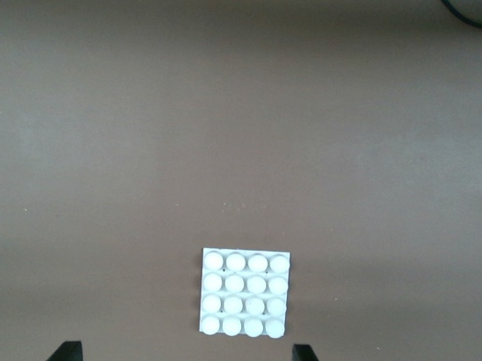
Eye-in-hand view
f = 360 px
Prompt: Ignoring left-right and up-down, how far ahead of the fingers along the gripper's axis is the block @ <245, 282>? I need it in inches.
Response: Roughly 13.9 inches ahead of the tips.

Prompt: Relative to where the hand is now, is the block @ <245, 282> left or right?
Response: That's right.

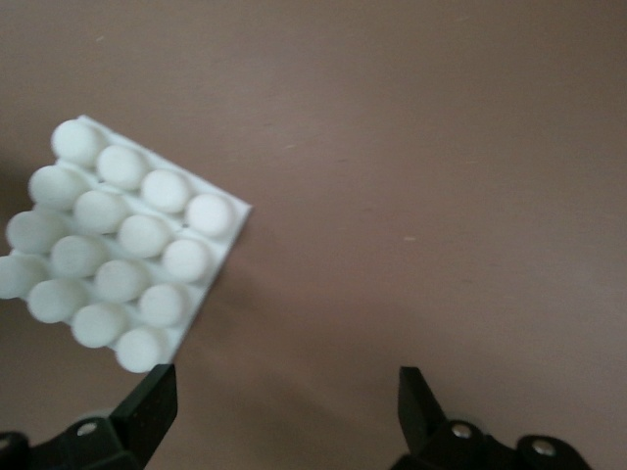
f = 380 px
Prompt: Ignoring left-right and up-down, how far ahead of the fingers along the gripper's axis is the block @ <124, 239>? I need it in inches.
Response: Roughly 3.1 inches ahead of the tips.

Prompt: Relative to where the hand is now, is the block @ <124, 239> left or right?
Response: That's left.

